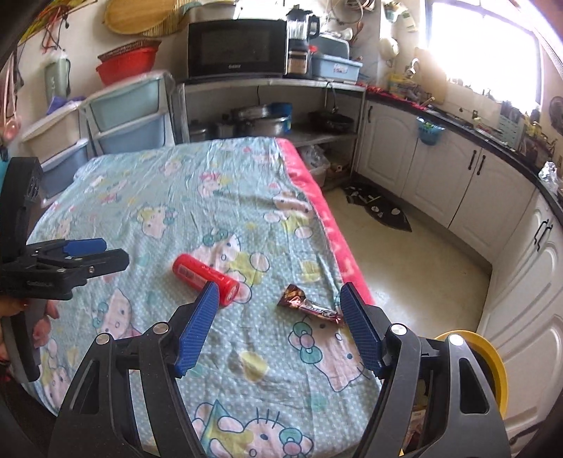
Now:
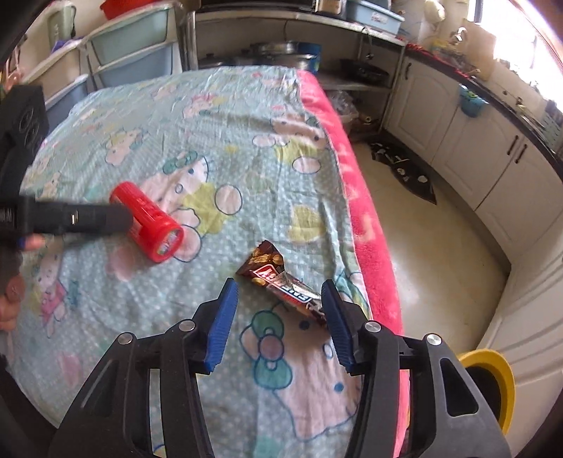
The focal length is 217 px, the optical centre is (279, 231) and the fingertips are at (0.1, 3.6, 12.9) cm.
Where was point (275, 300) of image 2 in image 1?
[303, 315]
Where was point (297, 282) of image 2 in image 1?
[314, 303]
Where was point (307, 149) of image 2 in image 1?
[301, 220]
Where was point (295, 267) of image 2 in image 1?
[310, 296]
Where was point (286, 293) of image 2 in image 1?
[310, 309]
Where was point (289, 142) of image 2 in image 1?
[289, 216]
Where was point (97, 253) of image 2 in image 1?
[169, 306]
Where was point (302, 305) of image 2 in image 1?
[320, 314]
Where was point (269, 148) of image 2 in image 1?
[277, 223]
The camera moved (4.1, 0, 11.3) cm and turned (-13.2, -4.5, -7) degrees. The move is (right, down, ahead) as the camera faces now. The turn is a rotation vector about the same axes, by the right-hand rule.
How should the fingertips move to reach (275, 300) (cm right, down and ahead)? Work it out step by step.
Same point in image 1: (303, 315)
Lens distortion: small
Corrected for the turn = (303, 315) rotated by (13.2, 4.5, 7) degrees = (311, 265)
Disparity in x = 311 - 275 = 36 px
Pixels from centre = 311 - 279 = 32 px
Depth = (focal length * move right - pixels from centre * move ahead) / disparity = (217 * 4.1 - 32 * 11.3) / 36 = (889.7 - 361.6) / 36 = 528.1 / 36 = 14.7 cm
Right of the camera ≈ -0.3 cm
Down from the camera ≈ 4.9 cm
From the fingertips = (right, down, depth) - fingertips = (-0.3, 4.9, 14.7) - (0.1, 3.6, 12.9) = (-0.4, 1.3, 1.8) cm
Would the fingertips close on that exact spot? maybe
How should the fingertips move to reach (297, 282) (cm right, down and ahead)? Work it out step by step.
Same point in image 1: (314, 303)
Lens distortion: small
Corrected for the turn = (314, 303) rotated by (13.2, 4.5, 7) degrees = (324, 256)
Disparity in x = 324 - 297 = 27 px
Pixels from centre = 324 - 279 = 45 px
Depth = (focal length * move right - pixels from centre * move ahead) / disparity = (217 * 4.1 - 45 * 11.3) / 27 = (889.7 - 508.5) / 27 = 381.2 / 27 = 14.1 cm
Right of the camera = (x - centre x) * depth / focal length = (297 - 279) * 14.1 / 217 = 1.2 cm
Down from the camera = (y - centre y) * depth / focal length = (282 - 231) * 14.1 / 217 = 3.3 cm
From the fingertips = (right, down, depth) - fingertips = (1.2, 3.3, 14.1) - (0.1, 3.6, 12.9) = (1.1, -0.3, 1.2) cm
Would the fingertips close on that exact spot? maybe
